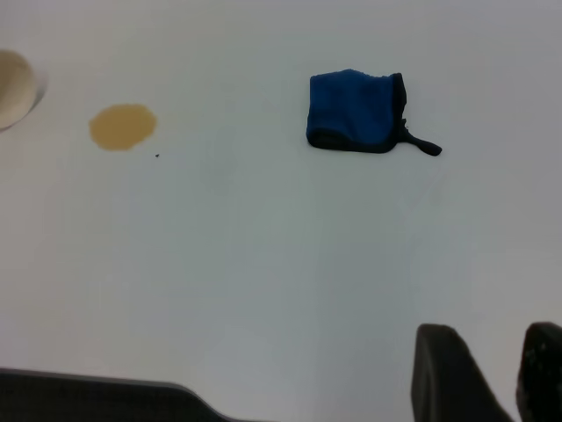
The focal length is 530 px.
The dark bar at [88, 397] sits forty-eight centimetres from the camera.
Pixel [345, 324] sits fifty centimetres from the camera.
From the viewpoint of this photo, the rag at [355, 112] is sixty-one centimetres away.
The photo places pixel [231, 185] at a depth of fifty-eight centimetres.
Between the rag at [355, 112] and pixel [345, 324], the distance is twenty-five centimetres.
